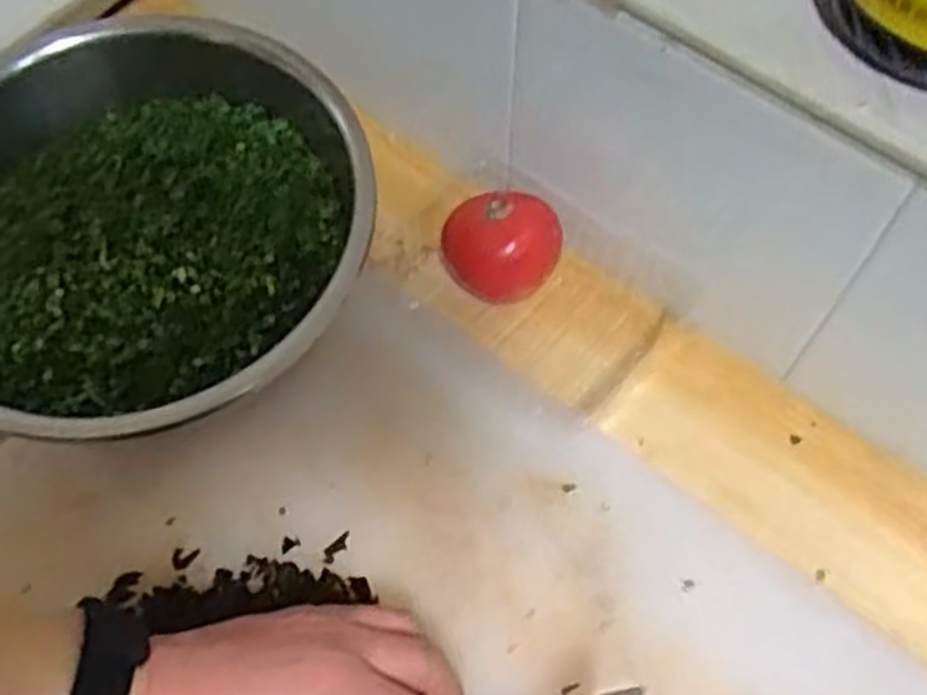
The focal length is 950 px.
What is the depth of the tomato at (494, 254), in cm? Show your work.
Endpoints: (440, 247), (562, 247)
Physical span ≈ 7.1 cm
Span in the image = 562 - 440 = 122 px
Distance from the camera = focal length · physical span / span in the image = 950 · 7.1 / 122 = 55.3 cm
